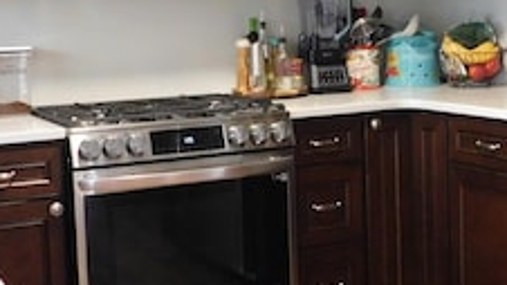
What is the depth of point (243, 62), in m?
3.611
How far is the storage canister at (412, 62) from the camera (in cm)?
370.9
